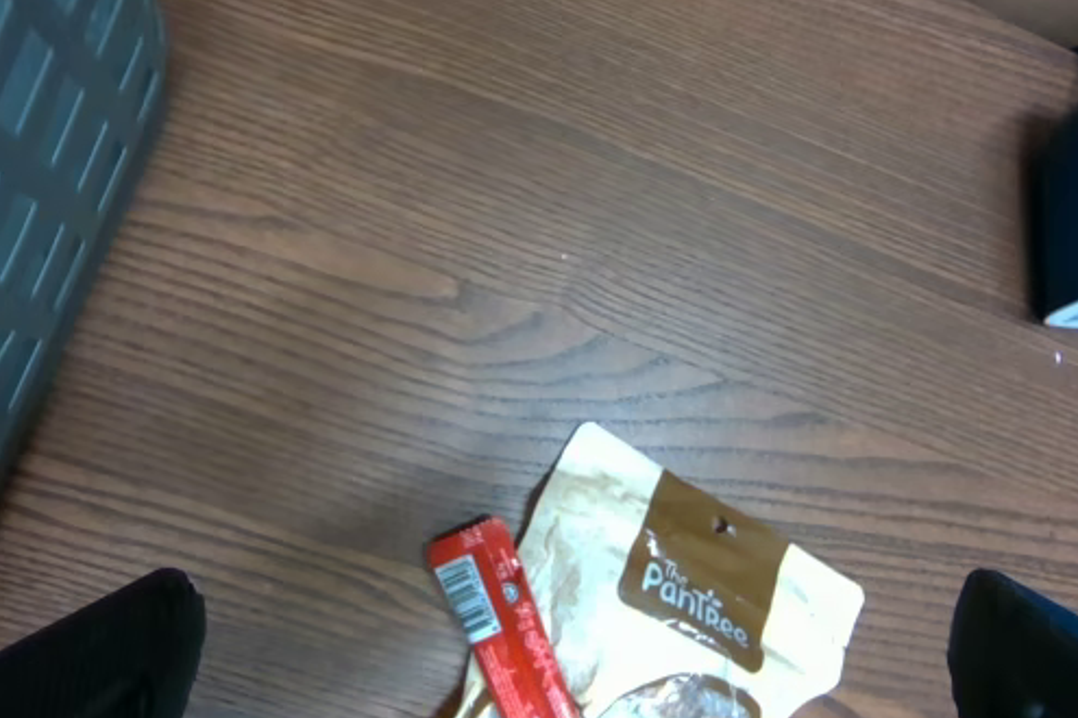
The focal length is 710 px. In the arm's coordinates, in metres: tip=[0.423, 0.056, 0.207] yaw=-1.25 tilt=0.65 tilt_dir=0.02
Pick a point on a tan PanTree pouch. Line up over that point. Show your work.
Tan PanTree pouch: at (700, 616)
Where the gripper would land: (451, 516)
Offset right in the image ≈ 0.101 m
Offset up in the image ≈ -0.040 m
Image right, in the arm's axes = (cos(yaw), sin(yaw)) = (cos(-1.25), sin(-1.25)) = (0.315, -0.949)
Image up, in the arm's axes = (-sin(yaw), cos(yaw)) = (0.949, 0.315)
Move = offset right × image right + offset up × image up = 0.101 × (0.315, -0.949) + (-0.040) × (0.949, 0.315) = (-0.006, -0.108) m
Goal = tip + move = (0.423, 0.056) + (-0.006, -0.108) = (0.417, -0.052) m
Length of the move = √((-0.006)² + (-0.108)²) = 0.108 m
Lined up already (within 0.02 m)? 0.108 ≥ 0.02, so no
